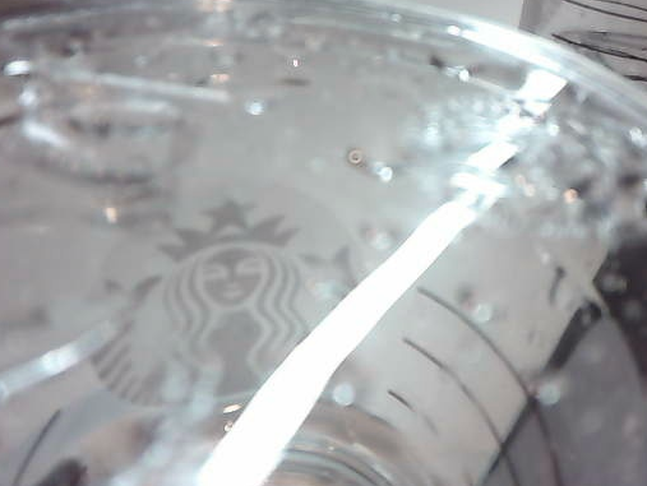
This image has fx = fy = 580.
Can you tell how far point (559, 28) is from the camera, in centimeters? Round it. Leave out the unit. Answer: 21
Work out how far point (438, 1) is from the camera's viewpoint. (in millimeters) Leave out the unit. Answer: 498
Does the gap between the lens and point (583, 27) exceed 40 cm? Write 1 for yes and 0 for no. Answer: 0
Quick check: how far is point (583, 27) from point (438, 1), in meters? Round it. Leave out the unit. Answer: 0.32
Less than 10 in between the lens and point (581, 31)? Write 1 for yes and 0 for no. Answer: 1
